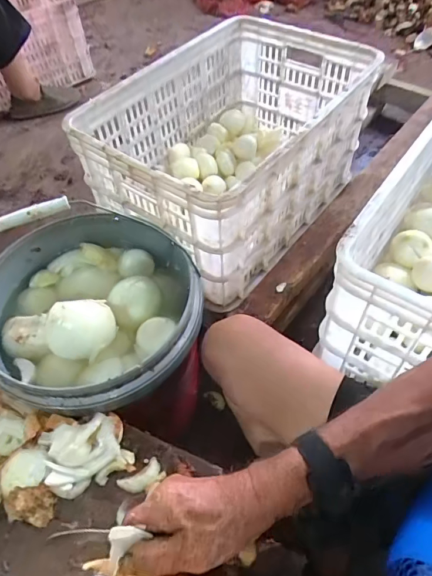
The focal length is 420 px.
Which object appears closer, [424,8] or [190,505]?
[190,505]

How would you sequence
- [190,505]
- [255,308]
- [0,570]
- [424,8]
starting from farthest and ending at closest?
[424,8], [255,308], [0,570], [190,505]

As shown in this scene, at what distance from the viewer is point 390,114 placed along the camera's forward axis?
1.385 meters

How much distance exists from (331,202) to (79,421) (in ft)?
2.259

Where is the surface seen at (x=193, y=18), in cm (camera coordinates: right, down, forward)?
(-8.9, -106.2, 164.5)

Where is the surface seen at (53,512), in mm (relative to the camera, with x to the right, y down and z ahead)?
(-181, 250, 463)

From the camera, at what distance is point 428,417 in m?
0.344

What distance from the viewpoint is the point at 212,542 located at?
0.321 meters

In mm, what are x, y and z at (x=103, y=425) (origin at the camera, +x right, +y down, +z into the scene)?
(-135, 164, 499)

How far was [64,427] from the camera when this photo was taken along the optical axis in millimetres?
501

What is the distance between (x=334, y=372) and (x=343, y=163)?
544 millimetres

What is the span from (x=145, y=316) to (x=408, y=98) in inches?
50.24

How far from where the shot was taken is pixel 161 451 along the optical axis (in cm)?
49.5

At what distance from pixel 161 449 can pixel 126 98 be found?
0.589 m

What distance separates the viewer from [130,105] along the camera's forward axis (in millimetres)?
755

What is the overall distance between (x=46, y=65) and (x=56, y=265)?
3.234ft

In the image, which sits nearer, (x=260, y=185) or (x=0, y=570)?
(x=0, y=570)

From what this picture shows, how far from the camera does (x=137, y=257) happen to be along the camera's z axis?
0.656 m

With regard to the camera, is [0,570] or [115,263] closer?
[0,570]

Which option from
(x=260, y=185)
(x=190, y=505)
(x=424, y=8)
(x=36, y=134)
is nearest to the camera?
(x=190, y=505)

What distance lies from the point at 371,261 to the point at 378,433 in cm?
41.1

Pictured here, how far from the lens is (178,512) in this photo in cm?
32.9

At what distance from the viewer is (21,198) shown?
1130mm
